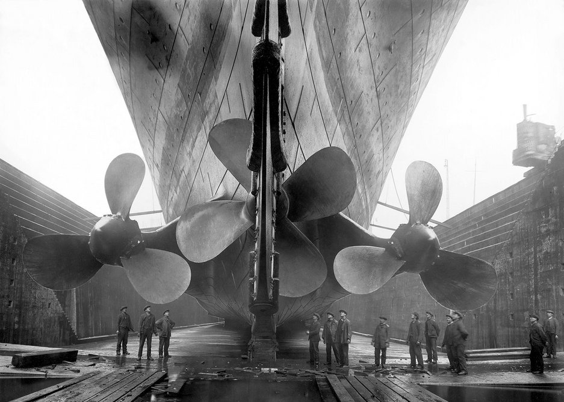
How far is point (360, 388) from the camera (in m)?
5.238
